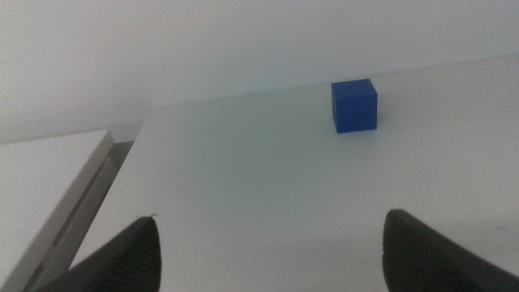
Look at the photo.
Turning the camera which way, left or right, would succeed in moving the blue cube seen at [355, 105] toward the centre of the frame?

Right.

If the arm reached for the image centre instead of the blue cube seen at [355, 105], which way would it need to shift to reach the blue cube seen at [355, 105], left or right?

Right.

